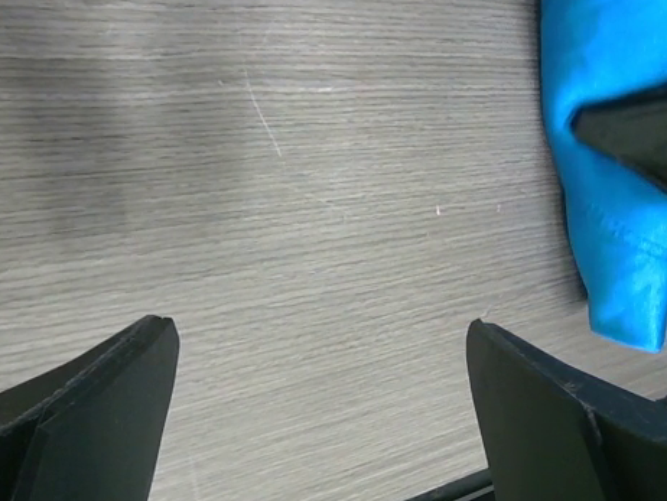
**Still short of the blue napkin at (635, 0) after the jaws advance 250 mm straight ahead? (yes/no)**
no

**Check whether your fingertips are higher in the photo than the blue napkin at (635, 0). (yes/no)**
no

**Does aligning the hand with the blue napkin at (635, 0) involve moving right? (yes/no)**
yes

